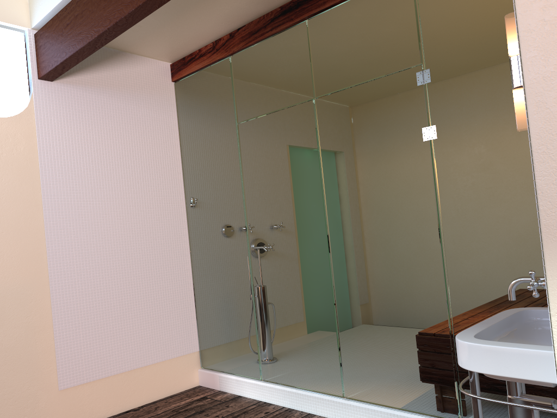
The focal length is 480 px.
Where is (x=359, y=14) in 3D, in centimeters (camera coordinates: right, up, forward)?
(44, 117, 264)

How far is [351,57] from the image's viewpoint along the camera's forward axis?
2.67 m

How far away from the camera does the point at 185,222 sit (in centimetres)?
373

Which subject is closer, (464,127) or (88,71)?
(464,127)

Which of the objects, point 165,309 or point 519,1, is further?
point 165,309

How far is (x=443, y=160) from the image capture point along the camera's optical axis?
232 cm

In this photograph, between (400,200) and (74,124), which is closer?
(400,200)

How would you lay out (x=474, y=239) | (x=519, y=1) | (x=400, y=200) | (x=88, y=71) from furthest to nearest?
(x=88, y=71) → (x=400, y=200) → (x=474, y=239) → (x=519, y=1)

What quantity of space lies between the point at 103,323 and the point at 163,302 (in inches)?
18.6

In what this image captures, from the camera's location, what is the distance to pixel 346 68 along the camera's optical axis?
2698mm

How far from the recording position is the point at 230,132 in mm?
3363

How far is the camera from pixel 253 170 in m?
3.22

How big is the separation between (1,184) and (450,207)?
2.50 meters

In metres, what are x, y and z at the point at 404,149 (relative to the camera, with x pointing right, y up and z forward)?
(0.64, 0.40, 2.46)

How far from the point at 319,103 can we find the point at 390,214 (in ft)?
2.64

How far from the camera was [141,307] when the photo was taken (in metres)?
3.41

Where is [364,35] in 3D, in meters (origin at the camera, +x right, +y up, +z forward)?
(0.47, 1.05, 2.62)

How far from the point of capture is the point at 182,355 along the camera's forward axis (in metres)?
3.64

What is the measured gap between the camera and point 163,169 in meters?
3.64

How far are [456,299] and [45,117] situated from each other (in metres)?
2.65

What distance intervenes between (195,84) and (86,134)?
895 mm

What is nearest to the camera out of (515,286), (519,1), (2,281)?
(519,1)

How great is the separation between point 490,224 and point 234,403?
2063 mm
